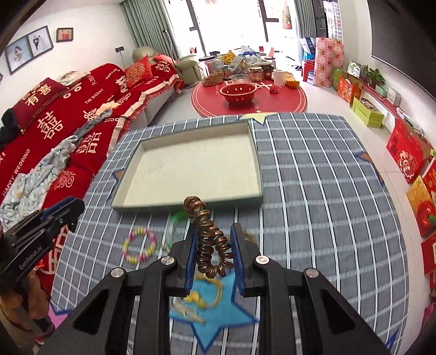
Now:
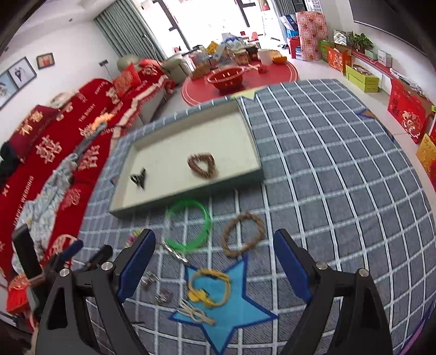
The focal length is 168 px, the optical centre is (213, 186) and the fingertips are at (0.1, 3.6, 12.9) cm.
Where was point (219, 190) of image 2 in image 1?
[221, 206]
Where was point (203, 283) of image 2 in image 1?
[197, 286]
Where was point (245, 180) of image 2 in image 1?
[246, 202]
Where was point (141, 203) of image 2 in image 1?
[146, 205]
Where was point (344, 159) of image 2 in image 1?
[334, 196]
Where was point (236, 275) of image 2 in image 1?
[228, 283]
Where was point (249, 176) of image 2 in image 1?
[250, 200]
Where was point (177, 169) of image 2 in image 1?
[183, 179]
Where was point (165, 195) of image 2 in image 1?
[171, 203]
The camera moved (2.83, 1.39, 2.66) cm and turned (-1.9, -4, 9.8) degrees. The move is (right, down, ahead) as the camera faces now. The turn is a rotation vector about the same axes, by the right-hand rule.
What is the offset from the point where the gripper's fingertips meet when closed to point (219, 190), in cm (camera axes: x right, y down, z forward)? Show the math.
In image 1: (221, 206)
Lens distortion: small
With the camera's turn undone = (221, 206) rotated by (1.9, 4, -9.8) degrees = (236, 198)
Parallax in x = 236 - 219 = 17 px
Pixels from centre = 236 - 213 = 23 px
Depth = (focal length * move right - pixels from centre * move ahead) / parallax = (168 * 2.83 - 23 * 2.66) / 17 = (475.44 - 61.18) / 17 = 414.26 / 17 = 24.4 cm
Right of the camera = (x - centre x) * depth / focal length = (219 - 213) * 24.4 / 168 = 0.9 cm
Down from the camera = (y - centre y) * depth / focal length = (190 - 186) * 24.4 / 168 = 0.6 cm
From the fingertips = (right, down, depth) - fingertips = (0.9, 0.6, 24.4) - (0.1, 3.6, 12.9) = (0.8, -3.0, 11.5) cm
Between the fingers? no
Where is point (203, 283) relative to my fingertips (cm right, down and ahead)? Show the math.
In image 1: (197, 286)
Lens distortion: too large to triangulate
Depth by eye: about 18.5 cm
Right of the camera: about -1.3 cm
Down from the camera: about 12.0 cm
From the fingertips = (right, down, depth) - fingertips = (-1.3, 12.0, 18.5) - (0.1, 3.6, 12.9) = (-1.4, 8.4, 5.6) cm
Between the fingers? no
